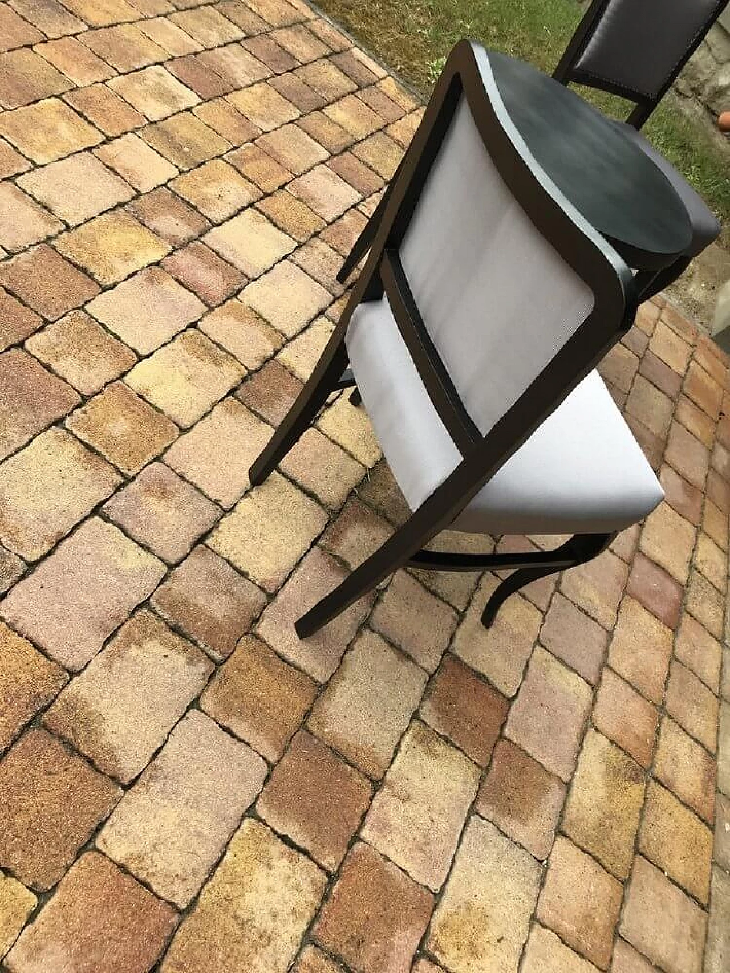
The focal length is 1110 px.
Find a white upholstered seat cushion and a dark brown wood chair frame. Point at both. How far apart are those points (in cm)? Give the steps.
White upholstered seat cushion: at (535, 475), depth ≈ 167.4 cm
Dark brown wood chair frame: at (430, 367), depth ≈ 156.2 cm
Gap in the image plane ≈ 22.4 cm
Depth gap = 167.4 - 156.2 = 11.2 cm
Total distance = sqrt(gap in the image plane^2 + depth gap^2) = sqrt(22.4^2 + 11.2^2) = 25.0 cm
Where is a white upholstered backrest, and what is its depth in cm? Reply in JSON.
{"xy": [485, 279], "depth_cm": 144.0}
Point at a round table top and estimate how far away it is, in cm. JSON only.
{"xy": [596, 166], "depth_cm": 200.9}
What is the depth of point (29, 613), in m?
1.73
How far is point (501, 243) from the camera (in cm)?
139.8
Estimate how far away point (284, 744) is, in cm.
177.6
